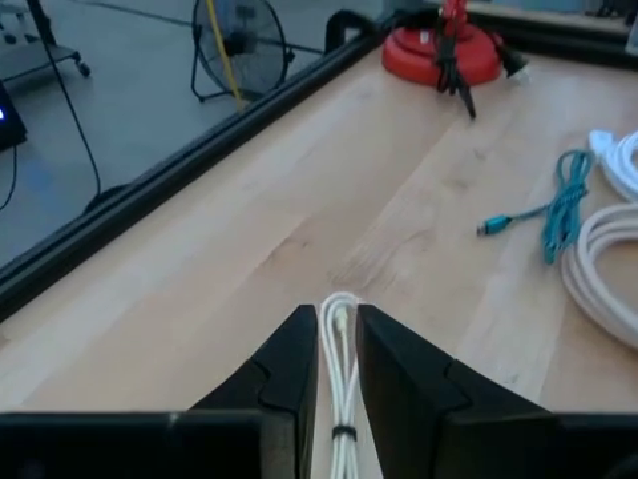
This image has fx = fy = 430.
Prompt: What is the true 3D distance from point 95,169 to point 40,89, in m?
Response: 1.08

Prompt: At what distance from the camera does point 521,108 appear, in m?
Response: 0.47

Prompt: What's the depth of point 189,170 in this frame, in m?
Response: 0.38

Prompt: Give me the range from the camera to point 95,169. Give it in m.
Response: 1.86

